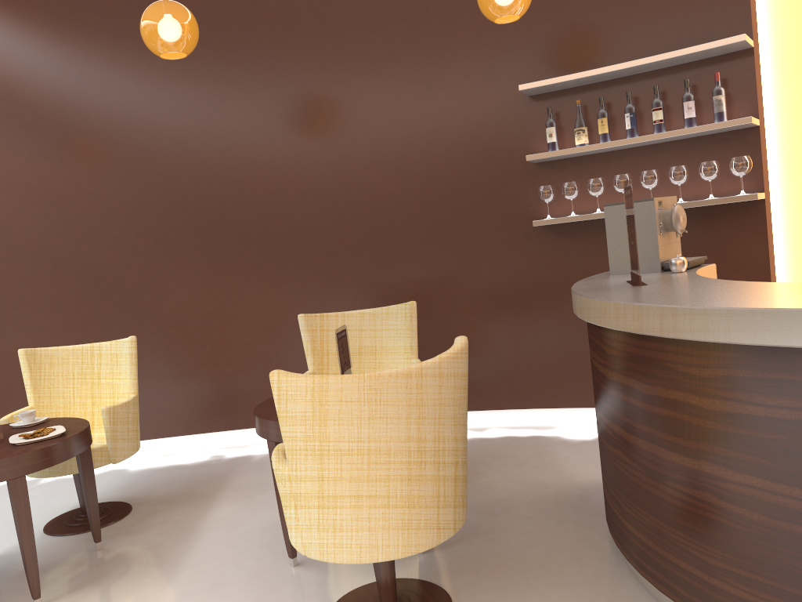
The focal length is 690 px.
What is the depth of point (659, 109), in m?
4.16
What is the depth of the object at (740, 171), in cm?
400.3
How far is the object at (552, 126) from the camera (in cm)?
450.2
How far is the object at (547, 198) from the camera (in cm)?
458.1
